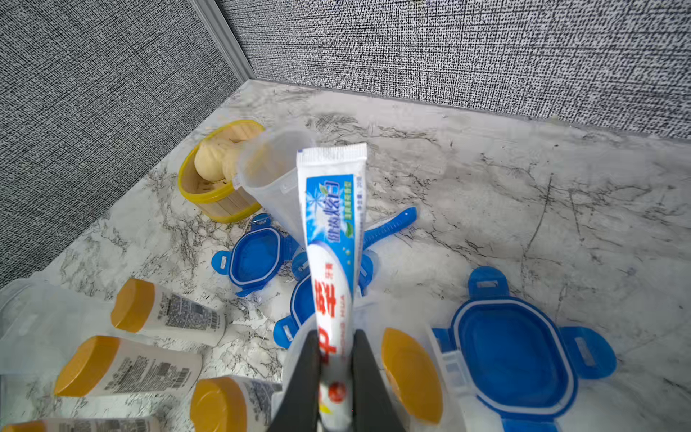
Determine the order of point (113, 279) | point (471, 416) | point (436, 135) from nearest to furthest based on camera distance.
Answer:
point (471, 416) < point (436, 135) < point (113, 279)

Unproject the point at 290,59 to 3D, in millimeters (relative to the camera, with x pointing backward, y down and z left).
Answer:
(-583, -337, 110)

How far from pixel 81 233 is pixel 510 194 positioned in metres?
0.880

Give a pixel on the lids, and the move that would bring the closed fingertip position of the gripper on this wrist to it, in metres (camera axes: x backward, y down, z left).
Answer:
(512,359), offset (-0.107, 0.067, -0.147)

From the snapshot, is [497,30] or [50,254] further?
[50,254]

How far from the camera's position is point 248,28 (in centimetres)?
61.0

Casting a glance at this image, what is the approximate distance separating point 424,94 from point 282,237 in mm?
318

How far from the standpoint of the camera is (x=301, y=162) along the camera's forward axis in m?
0.075

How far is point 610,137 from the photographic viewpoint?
0.280 m

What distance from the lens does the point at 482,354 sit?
0.210 meters

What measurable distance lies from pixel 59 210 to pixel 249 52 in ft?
1.893

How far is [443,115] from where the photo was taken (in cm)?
38.5

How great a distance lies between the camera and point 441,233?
0.933ft

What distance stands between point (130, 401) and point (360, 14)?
0.593 metres

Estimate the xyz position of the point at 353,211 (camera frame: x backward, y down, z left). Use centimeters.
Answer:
(-7.4, 0.1, -0.5)

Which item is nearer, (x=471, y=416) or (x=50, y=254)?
(x=471, y=416)

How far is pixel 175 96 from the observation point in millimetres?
634

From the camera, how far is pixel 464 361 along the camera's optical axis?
21.3 cm
